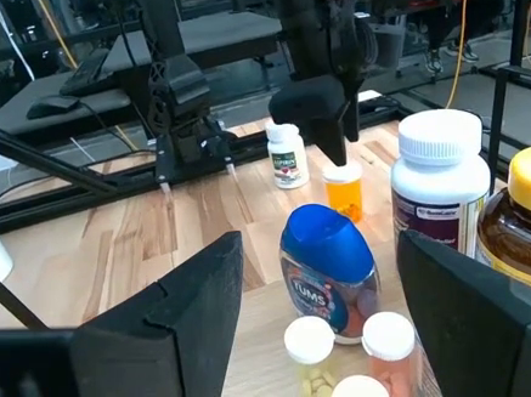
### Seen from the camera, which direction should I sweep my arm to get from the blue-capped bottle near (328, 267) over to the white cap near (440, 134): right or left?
right

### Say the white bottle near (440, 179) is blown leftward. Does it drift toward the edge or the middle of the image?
the middle

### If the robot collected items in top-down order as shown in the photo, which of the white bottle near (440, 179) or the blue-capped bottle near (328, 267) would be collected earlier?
the white bottle

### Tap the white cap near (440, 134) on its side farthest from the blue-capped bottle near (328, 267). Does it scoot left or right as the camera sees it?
left

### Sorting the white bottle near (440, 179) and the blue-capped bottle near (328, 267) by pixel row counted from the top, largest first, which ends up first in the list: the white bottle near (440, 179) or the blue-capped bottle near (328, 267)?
the blue-capped bottle

